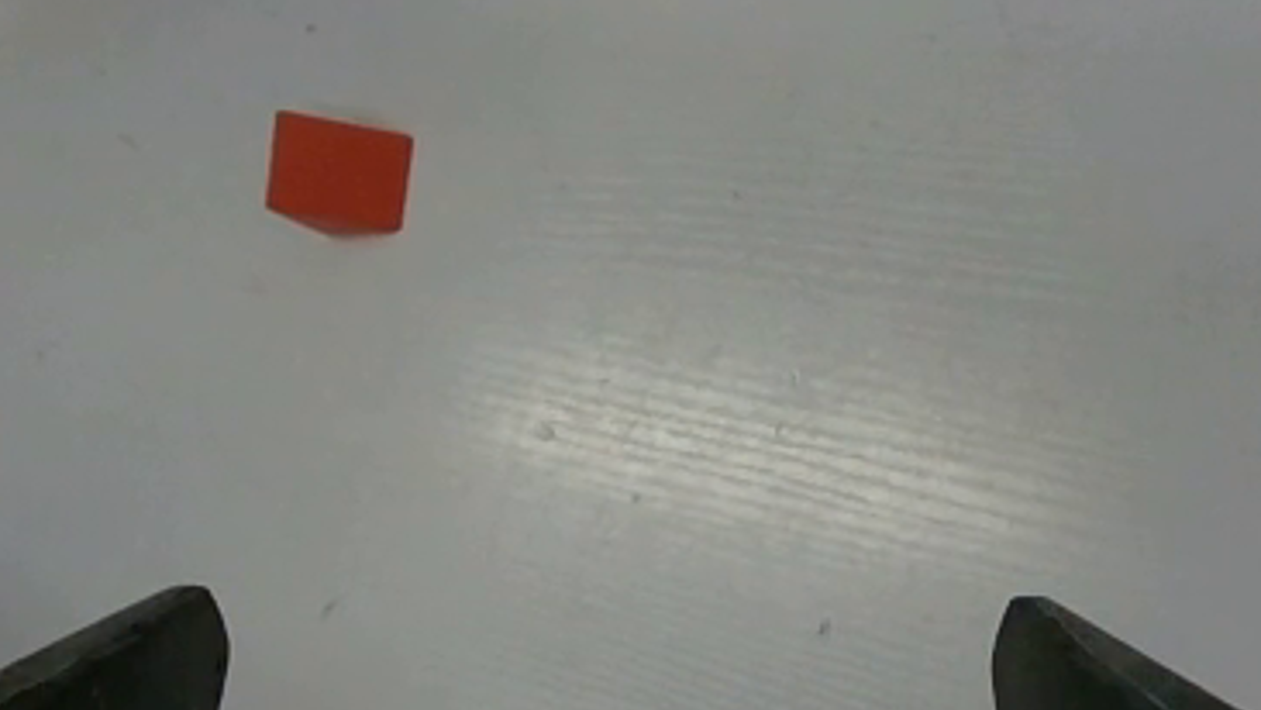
[request] Determine the physical width of the plain red-orange block at (335, 170).
1: 1.0 inches
2: 2.3 inches
3: 1.5 inches
4: 3.6 inches
[reply] 3
